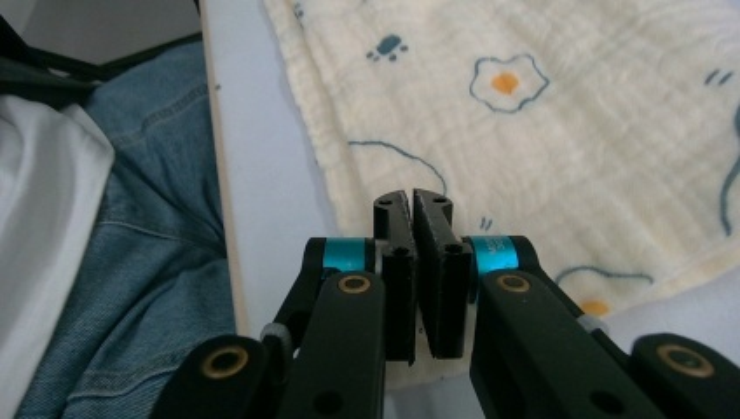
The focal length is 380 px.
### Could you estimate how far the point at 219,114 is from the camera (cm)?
16.8 cm

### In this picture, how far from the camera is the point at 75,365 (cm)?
20.1 cm

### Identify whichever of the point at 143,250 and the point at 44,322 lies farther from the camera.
The point at 143,250

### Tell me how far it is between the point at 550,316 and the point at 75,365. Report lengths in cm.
24.2 cm

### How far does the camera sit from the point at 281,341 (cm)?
6.6 cm

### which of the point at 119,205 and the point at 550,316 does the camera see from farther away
The point at 119,205

